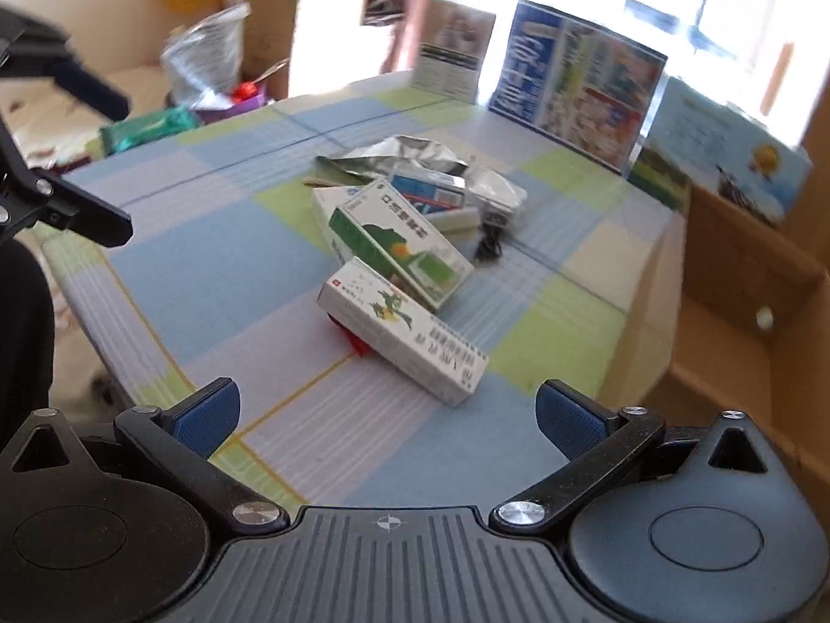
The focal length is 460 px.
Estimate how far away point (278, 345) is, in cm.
32.0
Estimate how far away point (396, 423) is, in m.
0.288
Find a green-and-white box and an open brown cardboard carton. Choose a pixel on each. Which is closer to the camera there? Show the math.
Green-and-white box: at (398, 243), depth ≈ 35.3 cm
Open brown cardboard carton: at (753, 291), depth ≈ 39.3 cm
Depths: 35.3 < 39.3
Closer: green-and-white box
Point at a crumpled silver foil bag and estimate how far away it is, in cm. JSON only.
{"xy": [389, 154], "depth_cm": 48.3}
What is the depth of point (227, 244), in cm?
39.1
